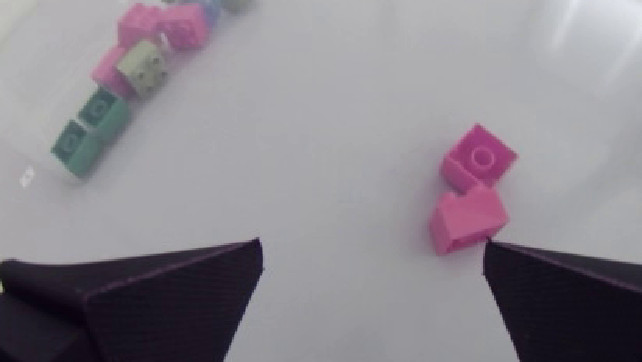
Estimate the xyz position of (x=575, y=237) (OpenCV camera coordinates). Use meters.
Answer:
(0.149, 0.037, 0.168)

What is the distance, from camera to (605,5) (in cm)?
25.8

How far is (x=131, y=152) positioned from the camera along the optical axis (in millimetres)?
230

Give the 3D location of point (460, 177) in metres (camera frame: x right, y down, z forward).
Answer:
(0.074, -0.002, 0.178)

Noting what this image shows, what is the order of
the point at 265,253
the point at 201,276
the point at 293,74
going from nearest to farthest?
the point at 201,276 → the point at 265,253 → the point at 293,74

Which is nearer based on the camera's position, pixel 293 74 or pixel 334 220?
pixel 334 220

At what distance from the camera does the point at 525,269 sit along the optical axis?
76 millimetres

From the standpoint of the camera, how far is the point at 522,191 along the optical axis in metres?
0.186

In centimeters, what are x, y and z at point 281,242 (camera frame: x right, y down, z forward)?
(-2.2, 3.4, 19.1)

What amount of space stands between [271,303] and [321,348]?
35 mm

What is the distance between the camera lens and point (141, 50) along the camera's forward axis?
9.04 inches

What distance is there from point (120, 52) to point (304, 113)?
6.24 inches

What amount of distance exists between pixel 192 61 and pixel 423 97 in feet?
0.598

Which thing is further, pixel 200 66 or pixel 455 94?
pixel 200 66

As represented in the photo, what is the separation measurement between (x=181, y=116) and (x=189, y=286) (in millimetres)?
195

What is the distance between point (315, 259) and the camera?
0.185 m

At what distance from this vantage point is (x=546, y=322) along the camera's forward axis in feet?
0.209

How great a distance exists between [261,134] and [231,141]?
0.066 ft

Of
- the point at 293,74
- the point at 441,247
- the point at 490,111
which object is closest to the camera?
the point at 441,247

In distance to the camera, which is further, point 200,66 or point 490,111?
point 200,66

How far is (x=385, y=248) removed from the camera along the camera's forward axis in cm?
18.3

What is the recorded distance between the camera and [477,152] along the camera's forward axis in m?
0.179

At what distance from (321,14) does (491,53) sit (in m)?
0.142
